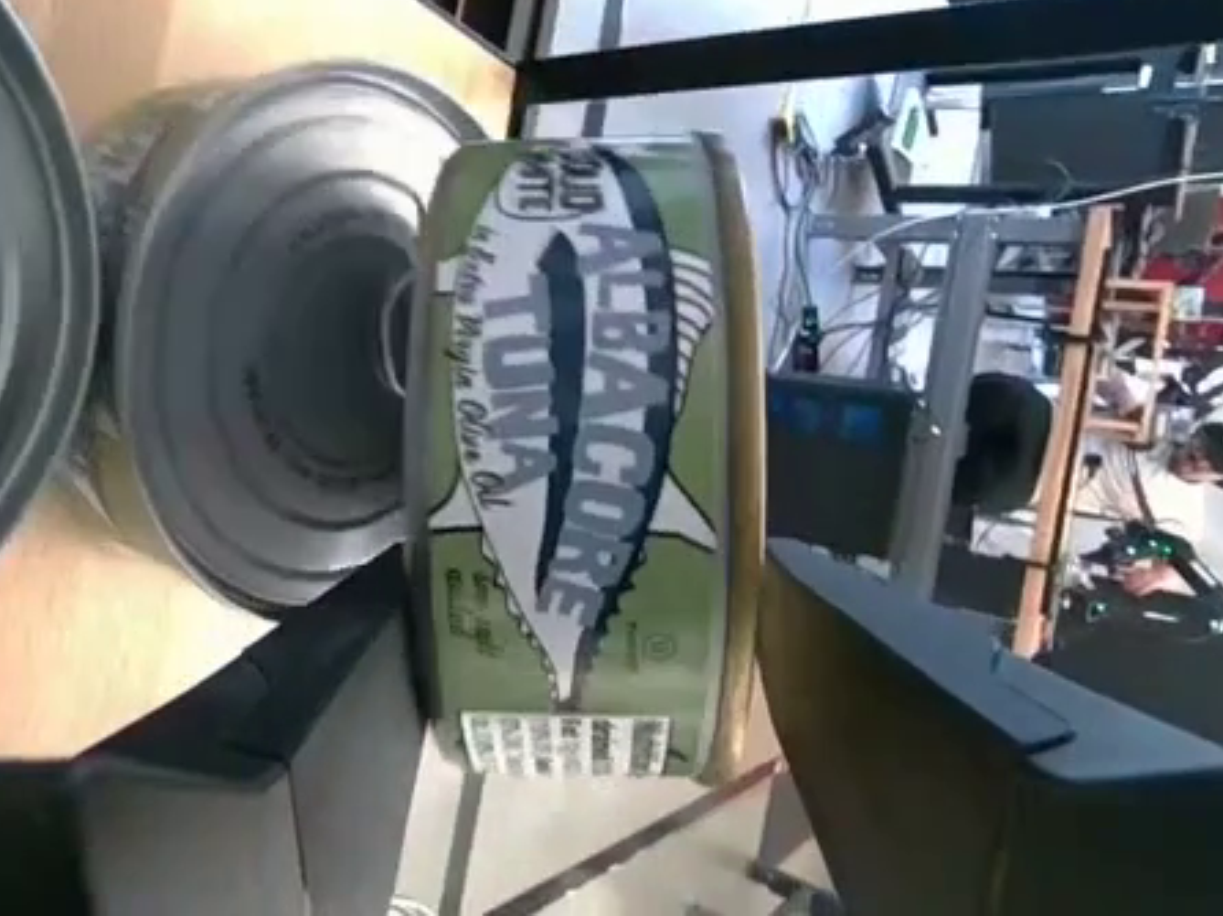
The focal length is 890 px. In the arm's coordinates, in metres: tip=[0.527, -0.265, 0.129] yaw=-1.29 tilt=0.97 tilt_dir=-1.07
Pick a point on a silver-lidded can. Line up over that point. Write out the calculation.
Silver-lidded can: at (245, 341)
Where the gripper would land: (381, 526)
Offset right in the picture: about -0.024 m
Offset up in the picture: about 0.029 m
Picture right, in the arm's axes = (cos(yaw), sin(yaw)) = (cos(-1.29), sin(-1.29)) = (0.277, -0.961)
Picture up, in the arm's axes = (-sin(yaw), cos(yaw)) = (0.961, 0.277)
Move = offset right * picture right + offset up * picture up = -0.024 * (0.277, -0.961) + 0.029 * (0.961, 0.277) = (0.021, 0.031) m
Goal = tip + move = (0.527, -0.265) + (0.021, 0.031) = (0.548, -0.234) m
Length of the move = sqrt(0.021^2 + 0.031^2) = 0.037 m
Already lined up (within 0.02 m)? 0.037 >= 0.02, so no
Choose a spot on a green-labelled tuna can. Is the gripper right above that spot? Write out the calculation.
Green-labelled tuna can: at (571, 423)
Where the gripper would land: (381, 526)
Offset right in the picture: about -0.015 m, ignoring height (the point only appears right of the landing spot because of the viewpoint)
Offset up in the picture: about 0.022 m
Picture right, in the arm's axes = (cos(yaw), sin(yaw)) = (cos(-1.29), sin(-1.29)) = (0.277, -0.961)
Picture up, in the arm's axes = (-sin(yaw), cos(yaw)) = (0.961, 0.277)
Move = offset right * picture right + offset up * picture up = -0.015 * (0.277, -0.961) + 0.022 * (0.961, 0.277) = (0.017, 0.021) m
Goal = tip + move = (0.527, -0.265) + (0.017, 0.021) = (0.544, -0.244) m
Length of the move = sqrt(0.017^2 + 0.021^2) = 0.027 m
Lined up (within 0.02 m)? 0.027 >= 0.02, so no
